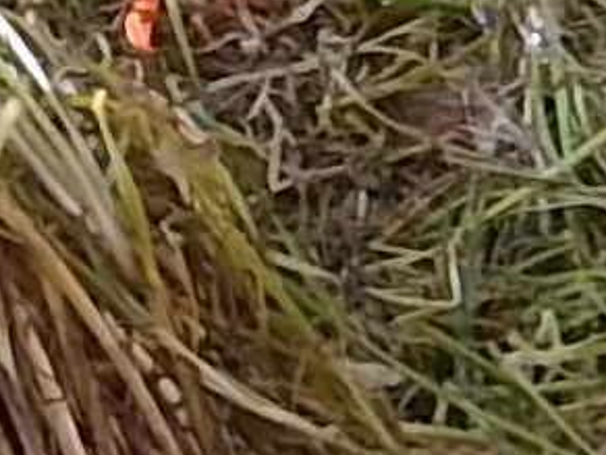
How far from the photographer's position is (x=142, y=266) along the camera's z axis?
52.5cm

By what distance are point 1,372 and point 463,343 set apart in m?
0.444

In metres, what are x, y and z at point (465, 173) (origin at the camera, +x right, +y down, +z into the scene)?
(0.121, -0.040, 0.963)

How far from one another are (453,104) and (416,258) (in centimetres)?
15.6

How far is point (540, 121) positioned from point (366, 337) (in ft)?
0.852

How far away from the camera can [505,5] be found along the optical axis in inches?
41.15

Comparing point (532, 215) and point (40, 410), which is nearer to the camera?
point (40, 410)

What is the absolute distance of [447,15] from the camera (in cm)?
103.7

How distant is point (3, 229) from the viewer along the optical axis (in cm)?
49.4

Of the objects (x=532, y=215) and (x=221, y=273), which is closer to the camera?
(x=221, y=273)

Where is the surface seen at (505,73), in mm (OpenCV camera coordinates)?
(159, -121, 1017)

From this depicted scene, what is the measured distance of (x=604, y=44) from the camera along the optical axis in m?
1.018

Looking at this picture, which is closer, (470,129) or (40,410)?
(40,410)

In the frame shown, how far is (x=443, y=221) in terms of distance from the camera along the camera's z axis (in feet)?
3.063

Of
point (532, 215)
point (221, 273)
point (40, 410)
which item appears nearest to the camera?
point (40, 410)

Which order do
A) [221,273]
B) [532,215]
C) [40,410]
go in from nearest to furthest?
[40,410] → [221,273] → [532,215]

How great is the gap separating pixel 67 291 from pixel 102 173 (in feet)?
0.181

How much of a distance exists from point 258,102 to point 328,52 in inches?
2.87

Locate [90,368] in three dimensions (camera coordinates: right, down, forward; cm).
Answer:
(-8.4, 5.5, 50.6)

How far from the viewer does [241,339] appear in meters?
0.629

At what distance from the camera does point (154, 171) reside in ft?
1.926

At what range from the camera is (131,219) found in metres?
0.527

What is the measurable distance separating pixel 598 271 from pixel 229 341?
419mm
